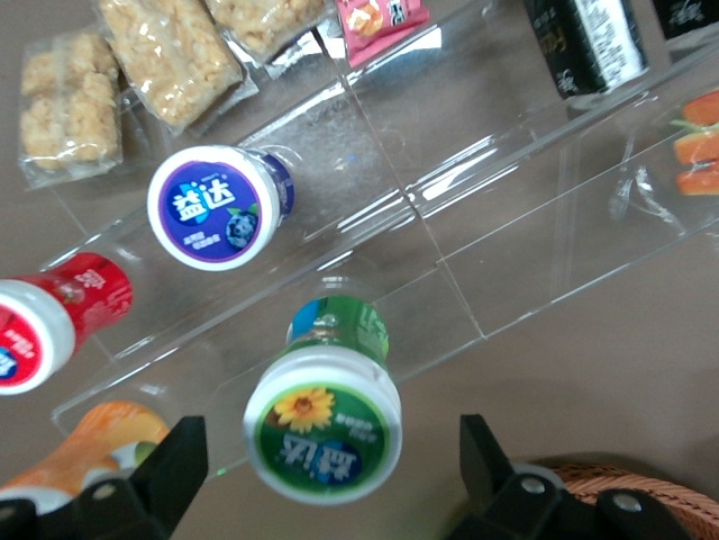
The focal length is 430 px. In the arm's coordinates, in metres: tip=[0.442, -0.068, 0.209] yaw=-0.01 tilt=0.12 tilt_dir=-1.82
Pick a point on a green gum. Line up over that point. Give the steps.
Green gum: pixel (325, 420)
Spot straight below the gripper: (337, 419)
Offset right in the picture ≈ -0.002 m
Offset up in the picture ≈ 0.007 m
Picture right, in the arm's axes = (cos(yaw), sin(yaw)) = (cos(-0.01), sin(-0.01)) = (1.000, -0.010)
Picture up, in the arm's axes = (-sin(yaw), cos(yaw)) = (0.010, 1.000)
Move = offset right × picture right + offset up × picture up = -0.002 × (1.000, -0.010) + 0.007 × (0.010, 1.000) = (-0.002, 0.007) m
Target = tip + move = (0.442, -0.068) + (-0.002, 0.007) = (0.440, -0.061) m
Length of the move = √((-0.002)² + 0.007²) = 0.007 m
Already lined up (within 0.02 m)? 0.007 < 0.02, so yes
